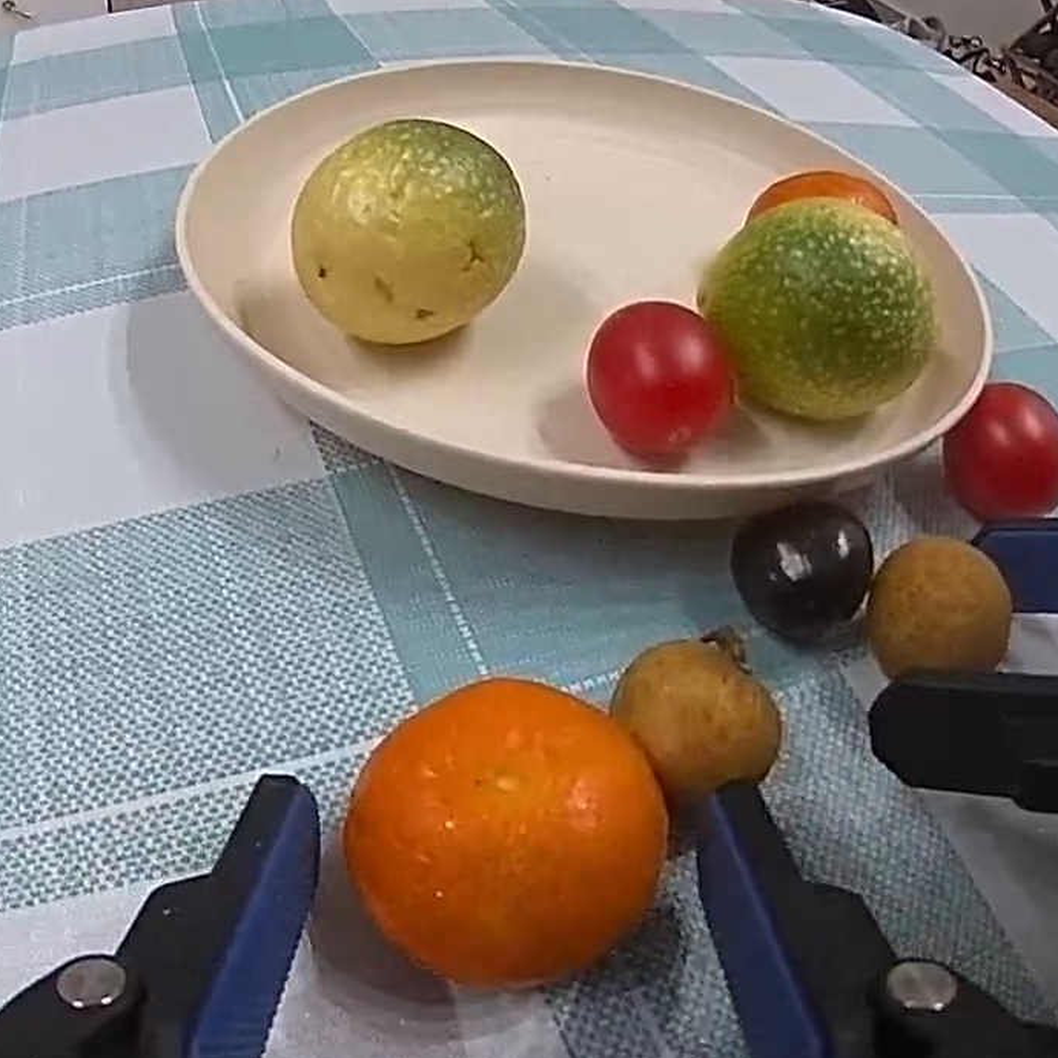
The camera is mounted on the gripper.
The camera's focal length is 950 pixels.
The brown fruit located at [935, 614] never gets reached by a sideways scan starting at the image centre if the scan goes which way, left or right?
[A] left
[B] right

[A]

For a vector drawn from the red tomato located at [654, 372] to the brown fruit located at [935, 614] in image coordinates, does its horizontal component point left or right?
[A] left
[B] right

[B]

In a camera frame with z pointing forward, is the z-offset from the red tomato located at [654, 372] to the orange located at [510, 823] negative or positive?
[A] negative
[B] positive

[A]

